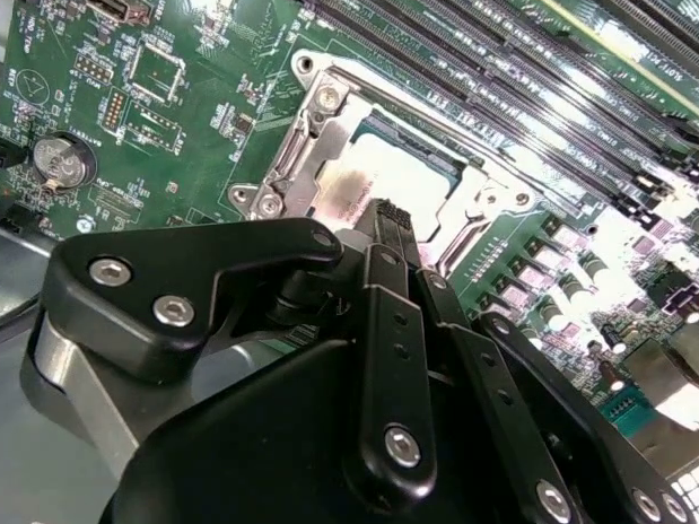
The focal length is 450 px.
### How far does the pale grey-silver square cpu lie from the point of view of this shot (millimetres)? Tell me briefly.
Its depth is about 165 millimetres.

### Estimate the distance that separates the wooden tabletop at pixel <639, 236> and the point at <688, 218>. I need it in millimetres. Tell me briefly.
I can't find the wooden tabletop in this picture.

